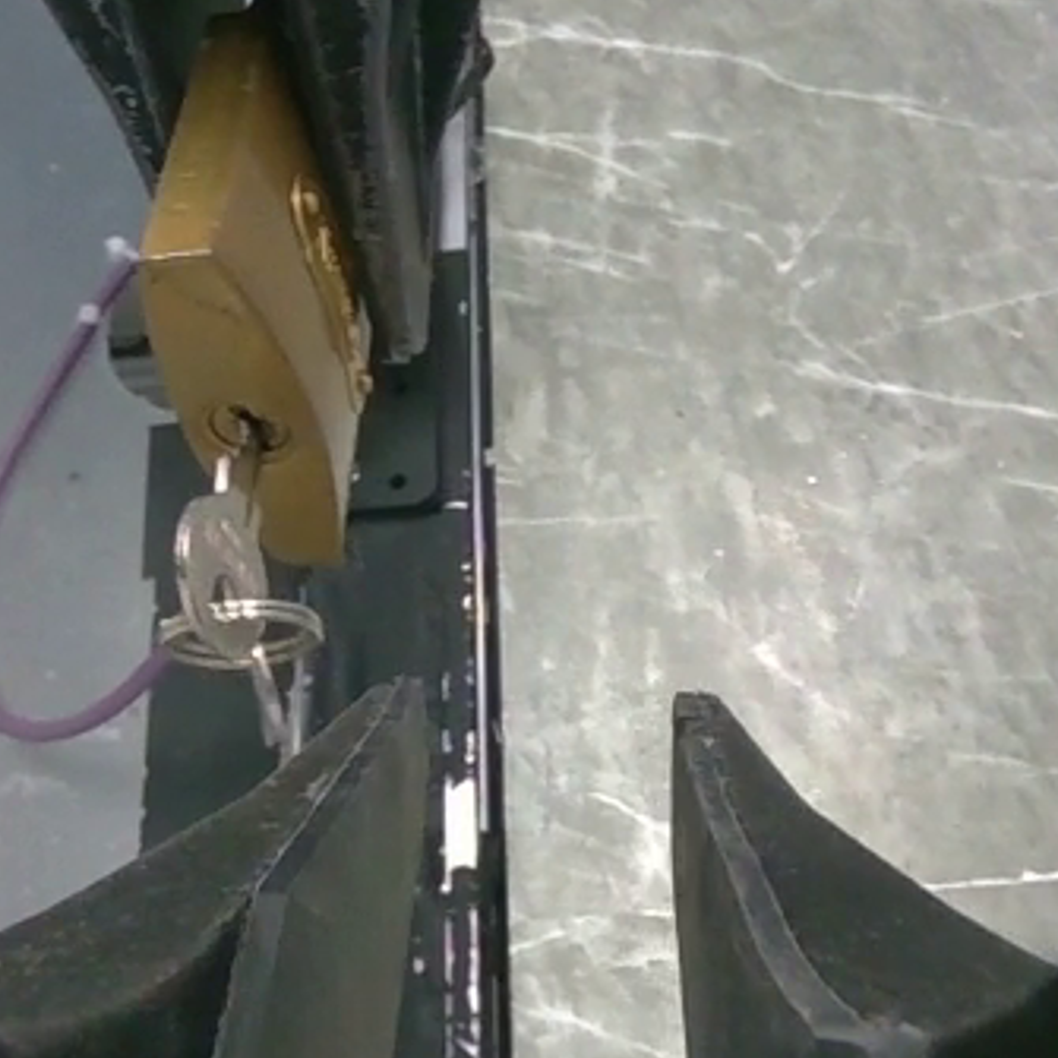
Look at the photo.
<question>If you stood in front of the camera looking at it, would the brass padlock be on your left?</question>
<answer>no</answer>
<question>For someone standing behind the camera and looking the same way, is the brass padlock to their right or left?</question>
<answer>left</answer>
